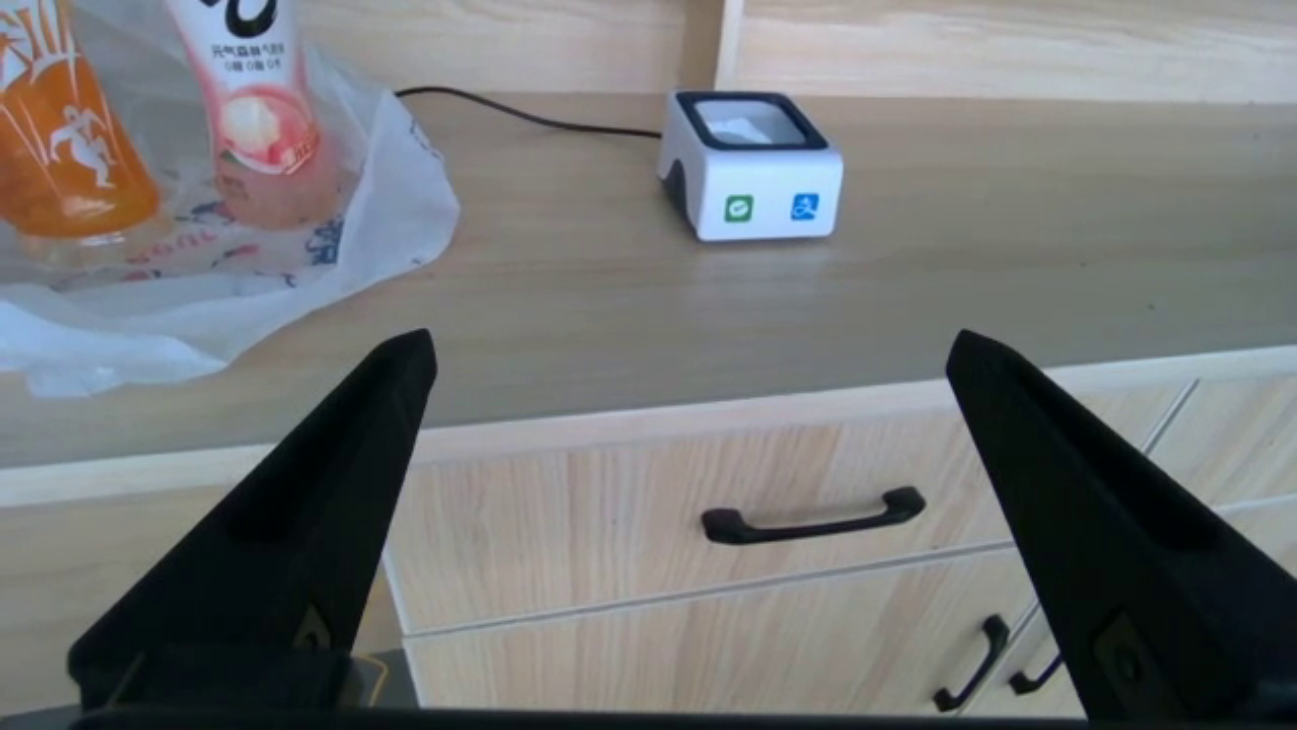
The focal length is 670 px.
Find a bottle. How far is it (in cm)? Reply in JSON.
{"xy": [272, 151], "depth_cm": 37.1}
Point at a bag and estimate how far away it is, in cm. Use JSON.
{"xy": [150, 321], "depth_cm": 26.8}
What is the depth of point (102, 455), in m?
0.252
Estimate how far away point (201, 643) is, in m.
0.067
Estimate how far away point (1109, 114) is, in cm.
75.2
